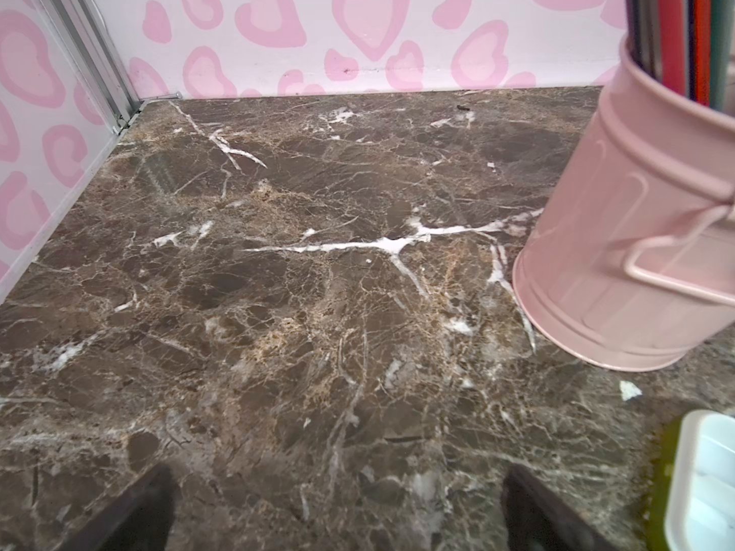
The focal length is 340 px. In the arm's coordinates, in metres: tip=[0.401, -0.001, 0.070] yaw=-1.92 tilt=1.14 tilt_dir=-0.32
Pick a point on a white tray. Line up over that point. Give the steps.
White tray: pixel (727, 513)
Where the gripper would land: (343, 514)
Gap right in the picture: about 0.138 m
Gap up in the picture: about -0.003 m
Picture right, in the arm's axes = (cos(yaw), sin(yaw)) = (cos(-1.92), sin(-1.92)) = (-0.342, -0.940)
Picture up, in the arm's axes = (-sin(yaw), cos(yaw)) = (0.940, -0.342)
Move = gap right * picture right + gap up * picture up = 0.138 * (-0.342, -0.940) + (-0.003) * (0.940, -0.342) = (-0.050, -0.129) m
New position = tip + move = (0.401, -0.001) + (-0.050, -0.129) = (0.351, -0.130) m
Length of the move = sqrt((-0.050)^2 + (-0.129)^2) = 0.138 m
Lined up before the move (within 0.02 m)? 0.138 >= 0.02, so no
